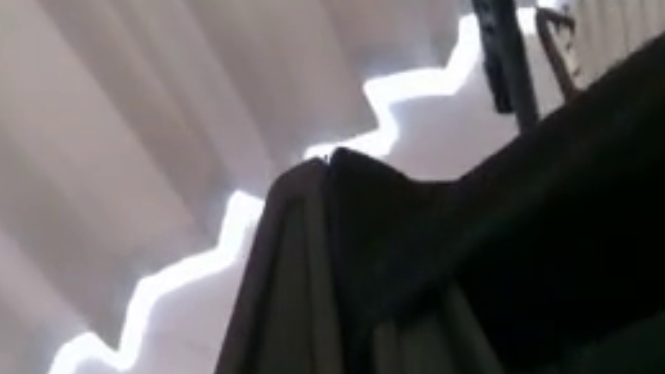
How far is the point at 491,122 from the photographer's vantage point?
150.9 cm

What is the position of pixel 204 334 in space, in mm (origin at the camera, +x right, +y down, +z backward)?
(-213, 247, -1387)

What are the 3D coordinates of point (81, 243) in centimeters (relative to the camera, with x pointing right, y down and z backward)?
(-39.1, 8.9, -128.2)

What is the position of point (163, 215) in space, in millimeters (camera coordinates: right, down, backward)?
(-272, 47, -1337)

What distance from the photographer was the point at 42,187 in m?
1.205

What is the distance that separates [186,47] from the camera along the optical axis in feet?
4.075

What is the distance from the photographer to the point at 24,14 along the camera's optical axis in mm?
1074

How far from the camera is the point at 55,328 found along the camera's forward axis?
1313 millimetres

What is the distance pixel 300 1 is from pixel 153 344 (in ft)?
2.020

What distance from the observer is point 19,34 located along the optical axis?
108.5 centimetres

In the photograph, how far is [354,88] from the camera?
1.458 m

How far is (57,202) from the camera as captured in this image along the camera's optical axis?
123.2cm

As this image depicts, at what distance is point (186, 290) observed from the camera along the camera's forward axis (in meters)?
1.431
